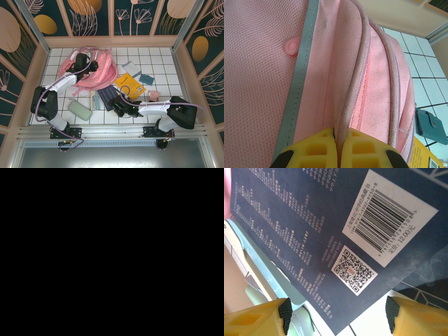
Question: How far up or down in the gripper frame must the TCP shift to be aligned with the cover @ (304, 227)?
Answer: Nudge it 42 mm up.

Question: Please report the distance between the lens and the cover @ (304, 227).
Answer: The camera is 108 mm from the cover @ (304, 227).

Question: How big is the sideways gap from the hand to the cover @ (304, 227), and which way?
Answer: 27 mm left, roughly.

